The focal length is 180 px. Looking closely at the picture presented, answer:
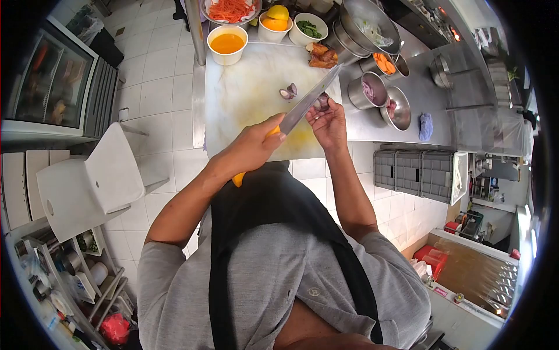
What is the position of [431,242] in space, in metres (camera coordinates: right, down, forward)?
(2.523, 1.042, 1.835)

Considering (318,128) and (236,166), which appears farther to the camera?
(318,128)

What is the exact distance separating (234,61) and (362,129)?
0.454 meters

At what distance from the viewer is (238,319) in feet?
0.392

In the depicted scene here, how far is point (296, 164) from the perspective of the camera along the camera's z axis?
1.398 meters

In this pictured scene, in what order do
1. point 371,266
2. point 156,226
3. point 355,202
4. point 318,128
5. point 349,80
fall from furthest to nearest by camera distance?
point 349,80
point 318,128
point 355,202
point 156,226
point 371,266

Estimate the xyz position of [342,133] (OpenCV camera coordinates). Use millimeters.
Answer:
(156, -94, 366)

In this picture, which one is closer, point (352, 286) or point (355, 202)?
point (352, 286)

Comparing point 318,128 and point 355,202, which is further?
point 318,128

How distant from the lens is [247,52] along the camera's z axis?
39.9 cm

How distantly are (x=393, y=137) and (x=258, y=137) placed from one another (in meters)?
0.571

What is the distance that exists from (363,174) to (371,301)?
1.649 meters

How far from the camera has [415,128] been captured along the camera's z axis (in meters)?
0.617

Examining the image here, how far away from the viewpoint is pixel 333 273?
0.181 metres

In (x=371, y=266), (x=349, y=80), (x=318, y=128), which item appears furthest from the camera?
(x=349, y=80)

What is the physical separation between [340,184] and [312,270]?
0.790 feet

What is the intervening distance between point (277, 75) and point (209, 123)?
22.2cm

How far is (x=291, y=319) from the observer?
0.431 ft

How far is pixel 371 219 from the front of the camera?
0.357 metres

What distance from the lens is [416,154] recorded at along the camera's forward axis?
41.73 inches

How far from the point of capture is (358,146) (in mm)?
1534

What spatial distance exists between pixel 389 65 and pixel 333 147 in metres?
0.451

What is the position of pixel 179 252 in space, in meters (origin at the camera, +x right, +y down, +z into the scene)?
(-0.161, 0.133, 0.261)
